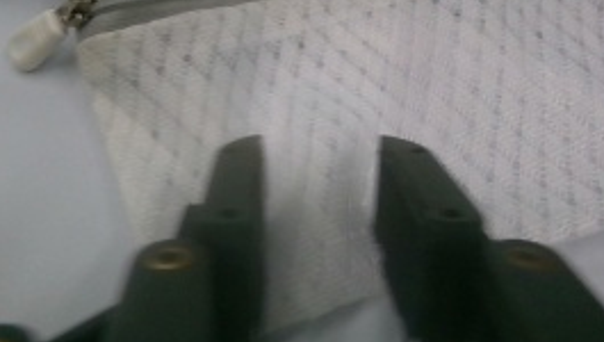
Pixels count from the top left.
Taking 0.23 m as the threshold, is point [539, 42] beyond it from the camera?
no
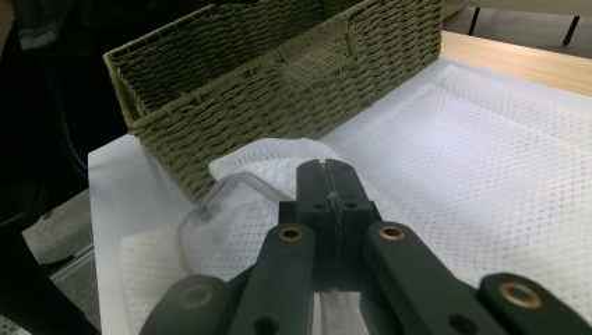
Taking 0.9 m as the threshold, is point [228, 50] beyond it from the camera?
no
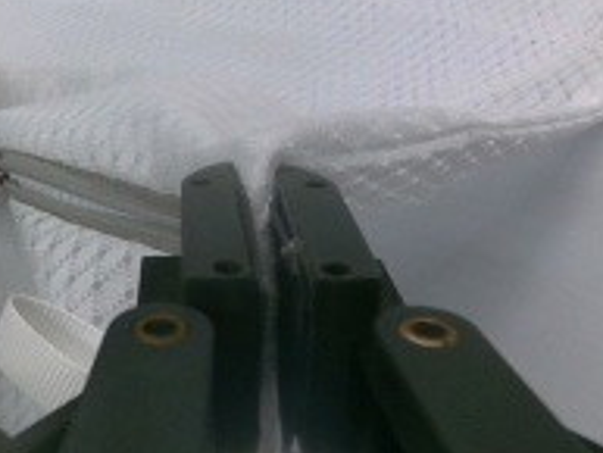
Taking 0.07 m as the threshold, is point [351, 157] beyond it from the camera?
yes
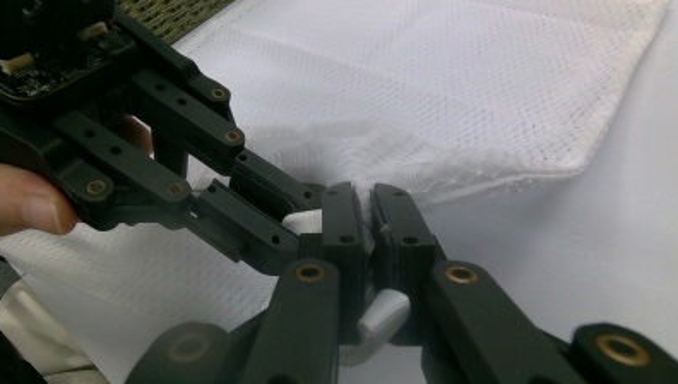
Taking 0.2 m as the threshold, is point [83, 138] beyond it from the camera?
no
